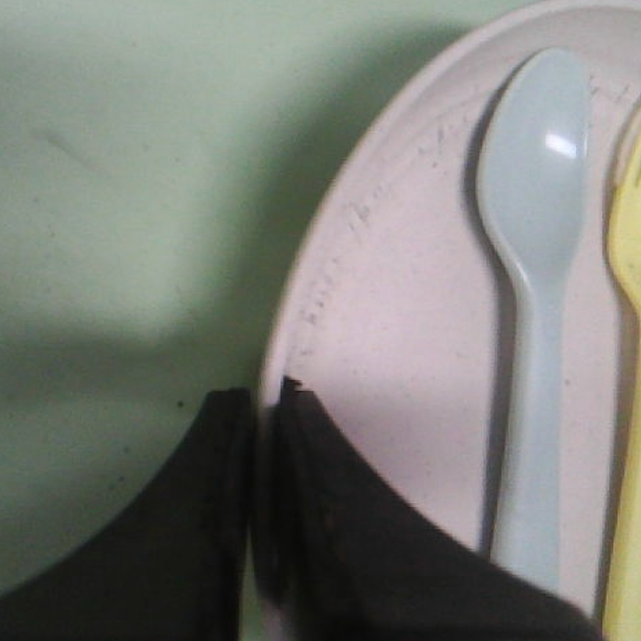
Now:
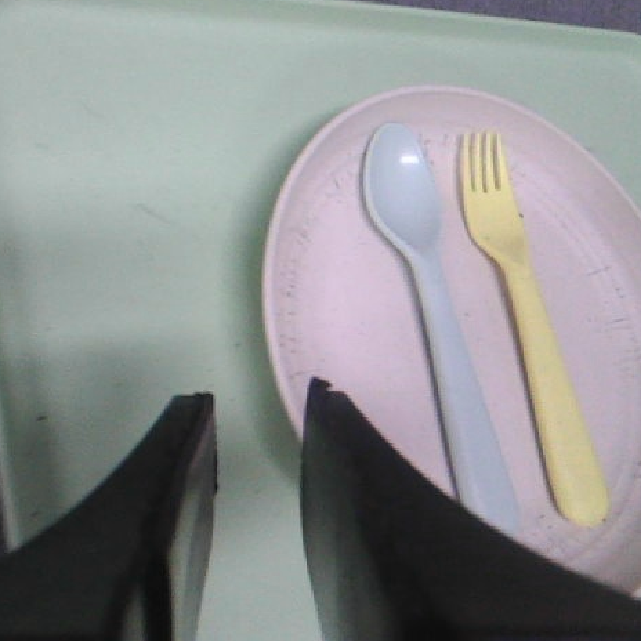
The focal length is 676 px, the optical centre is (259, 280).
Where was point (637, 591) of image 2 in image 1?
out of view
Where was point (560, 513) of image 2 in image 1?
out of view
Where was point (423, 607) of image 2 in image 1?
on the gripper
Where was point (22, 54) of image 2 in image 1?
out of view
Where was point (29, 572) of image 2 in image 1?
on the gripper
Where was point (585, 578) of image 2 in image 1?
on the gripper
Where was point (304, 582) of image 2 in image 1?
out of view
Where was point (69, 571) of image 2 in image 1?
on the gripper
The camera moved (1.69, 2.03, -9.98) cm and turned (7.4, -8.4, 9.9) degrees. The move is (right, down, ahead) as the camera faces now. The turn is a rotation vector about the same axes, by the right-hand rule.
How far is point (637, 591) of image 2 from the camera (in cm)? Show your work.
Same point in image 1: out of view, so can't triangulate
Estimated depth ≈ 23.4 cm
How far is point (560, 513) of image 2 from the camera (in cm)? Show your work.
Same point in image 1: out of view, so can't triangulate
Estimated depth ≈ 25.7 cm
